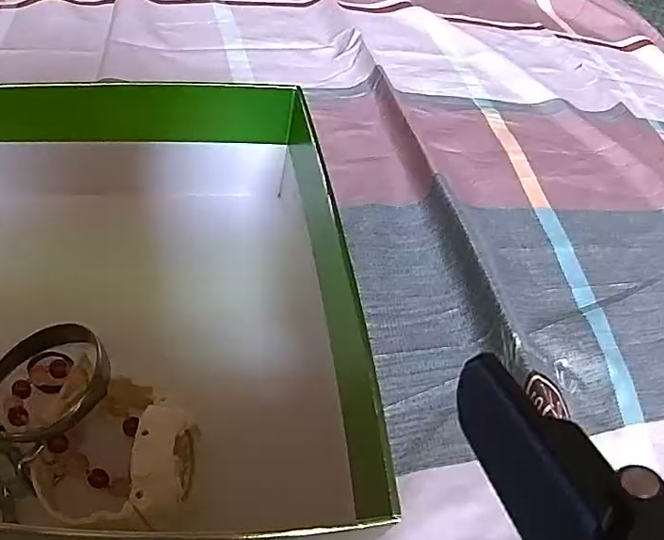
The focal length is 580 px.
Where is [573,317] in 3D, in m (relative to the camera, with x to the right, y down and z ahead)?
(0.134, 0.029, 0.302)

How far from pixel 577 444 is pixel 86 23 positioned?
47.1 cm

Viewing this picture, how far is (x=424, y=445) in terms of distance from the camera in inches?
9.51

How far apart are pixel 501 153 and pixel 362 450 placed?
0.909ft

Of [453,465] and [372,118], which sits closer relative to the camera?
[453,465]

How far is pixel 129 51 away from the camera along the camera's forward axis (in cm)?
39.3

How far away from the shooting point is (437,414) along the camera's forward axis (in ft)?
0.829

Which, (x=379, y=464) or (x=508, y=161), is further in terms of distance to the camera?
(x=508, y=161)

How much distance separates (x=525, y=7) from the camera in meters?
0.600

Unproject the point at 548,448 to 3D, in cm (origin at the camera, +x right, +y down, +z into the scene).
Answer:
(3.6, 2.9, 8.6)

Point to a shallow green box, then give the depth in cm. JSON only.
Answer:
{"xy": [338, 243], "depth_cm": 20.9}

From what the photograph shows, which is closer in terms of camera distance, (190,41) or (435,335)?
(435,335)

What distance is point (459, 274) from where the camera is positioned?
30.0 cm

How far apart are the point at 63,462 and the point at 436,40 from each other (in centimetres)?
45.4

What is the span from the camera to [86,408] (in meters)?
0.195

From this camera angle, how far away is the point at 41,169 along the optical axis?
0.889 ft

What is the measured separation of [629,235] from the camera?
0.359 metres

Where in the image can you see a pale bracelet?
[88,431]

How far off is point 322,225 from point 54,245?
14.0cm
